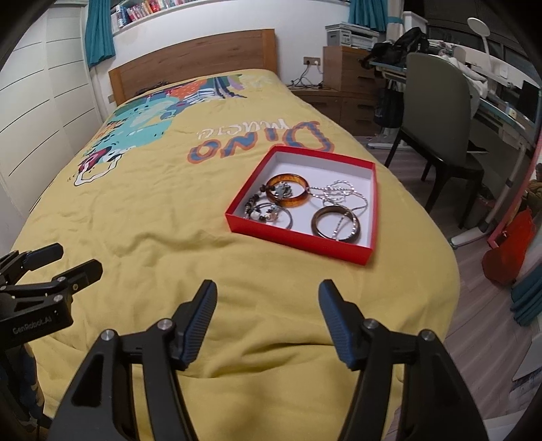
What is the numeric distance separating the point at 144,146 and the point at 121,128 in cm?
58.6

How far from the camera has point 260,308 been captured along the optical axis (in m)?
0.223

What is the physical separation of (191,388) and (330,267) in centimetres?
21.9

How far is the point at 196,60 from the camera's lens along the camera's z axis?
4.217ft

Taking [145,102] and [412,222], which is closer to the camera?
[412,222]

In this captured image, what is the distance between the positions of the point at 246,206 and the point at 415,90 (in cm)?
97.5

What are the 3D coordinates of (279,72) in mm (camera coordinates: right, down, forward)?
(108, -1440, 1534)

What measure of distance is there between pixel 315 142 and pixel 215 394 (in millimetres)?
539

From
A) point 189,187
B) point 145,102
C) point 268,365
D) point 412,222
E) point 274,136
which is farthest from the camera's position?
point 145,102

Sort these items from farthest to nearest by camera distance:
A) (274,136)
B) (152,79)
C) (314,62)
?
(314,62) > (152,79) > (274,136)

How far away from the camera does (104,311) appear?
21.0 cm

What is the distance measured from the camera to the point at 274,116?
2.151ft

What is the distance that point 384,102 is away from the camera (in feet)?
3.991

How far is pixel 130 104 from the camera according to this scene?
1161 mm

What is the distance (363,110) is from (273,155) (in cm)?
164.6

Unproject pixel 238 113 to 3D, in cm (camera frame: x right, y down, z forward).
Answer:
(-11.6, -45.6, 73.0)

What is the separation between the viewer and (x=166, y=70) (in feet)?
4.205

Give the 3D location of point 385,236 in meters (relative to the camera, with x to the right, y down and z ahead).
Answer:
(0.175, 0.012, 0.273)

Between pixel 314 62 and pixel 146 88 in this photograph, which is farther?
pixel 314 62

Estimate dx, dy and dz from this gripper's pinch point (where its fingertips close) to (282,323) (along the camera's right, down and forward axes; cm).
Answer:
(1.3, 5.9, 6.4)

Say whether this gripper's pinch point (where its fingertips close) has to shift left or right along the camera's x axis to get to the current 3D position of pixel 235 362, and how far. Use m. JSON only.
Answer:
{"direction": "left", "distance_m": 0.033}

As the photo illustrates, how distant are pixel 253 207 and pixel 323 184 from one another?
0.135m

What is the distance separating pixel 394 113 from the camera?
4.178ft

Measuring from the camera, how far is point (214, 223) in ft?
1.040

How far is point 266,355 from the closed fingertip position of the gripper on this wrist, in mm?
100

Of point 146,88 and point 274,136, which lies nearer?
point 274,136

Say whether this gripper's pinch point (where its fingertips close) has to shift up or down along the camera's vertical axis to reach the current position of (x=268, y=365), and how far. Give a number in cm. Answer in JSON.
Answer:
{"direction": "down", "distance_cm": 10.0}
